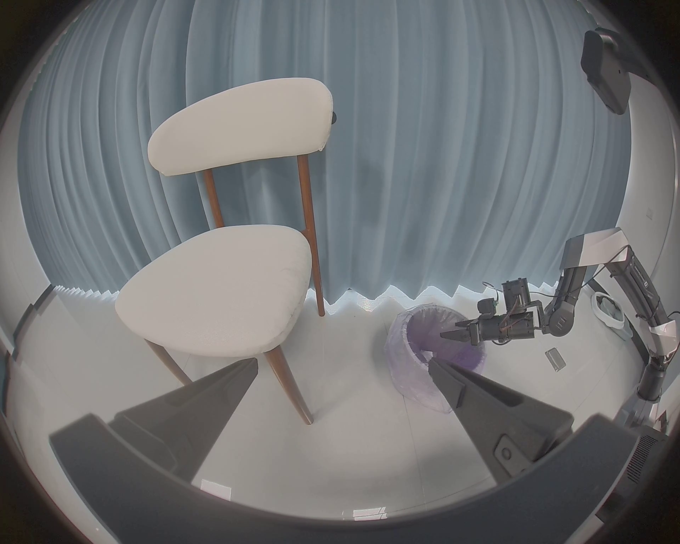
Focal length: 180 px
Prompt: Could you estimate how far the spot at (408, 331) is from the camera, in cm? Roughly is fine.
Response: About 49 cm.

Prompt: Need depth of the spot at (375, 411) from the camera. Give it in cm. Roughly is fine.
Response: Looks like 49 cm.

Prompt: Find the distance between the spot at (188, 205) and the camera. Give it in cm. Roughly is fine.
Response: It's about 54 cm away.

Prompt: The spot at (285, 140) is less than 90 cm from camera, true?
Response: Yes.

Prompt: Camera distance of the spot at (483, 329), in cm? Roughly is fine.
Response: Approximately 35 cm.

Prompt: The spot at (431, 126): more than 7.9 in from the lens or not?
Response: Yes.

